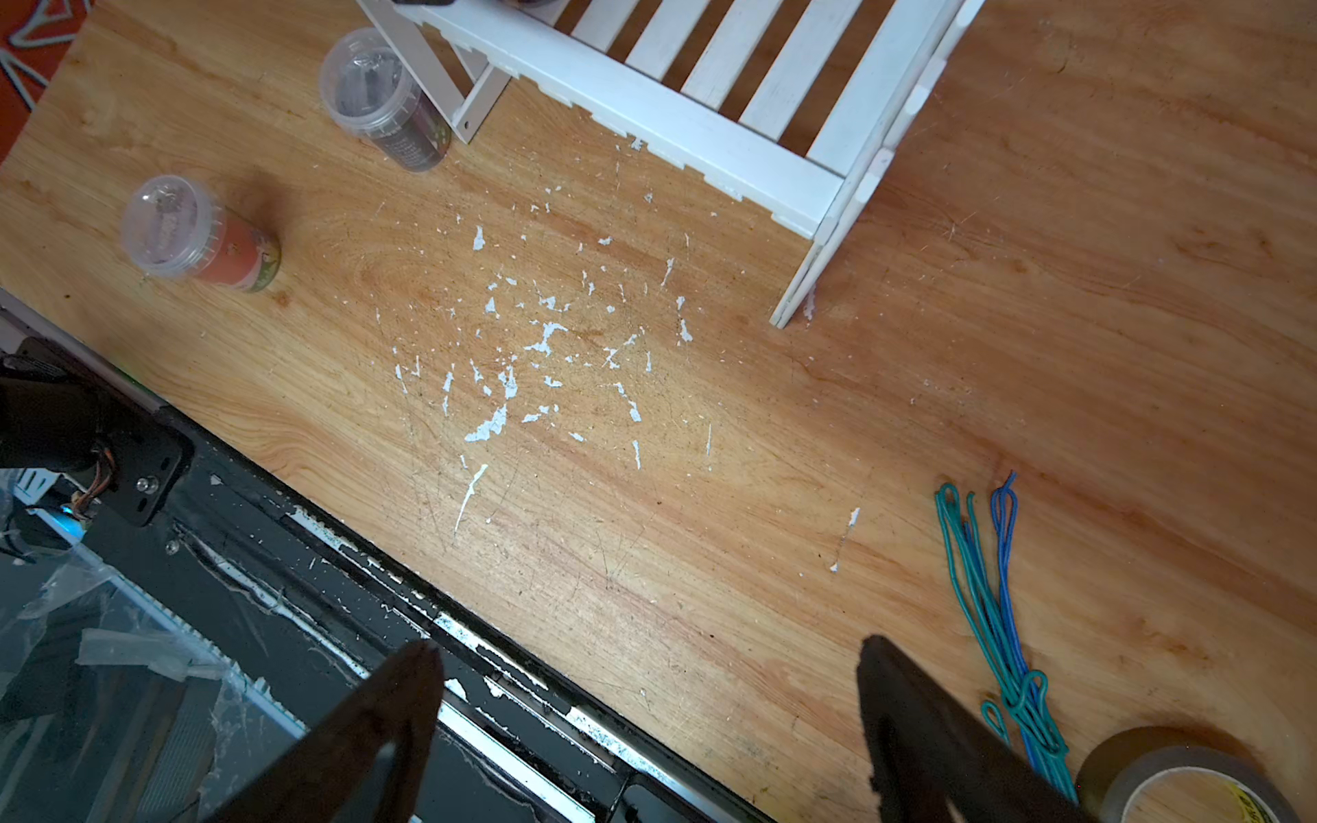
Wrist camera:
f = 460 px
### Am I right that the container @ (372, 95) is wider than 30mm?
yep

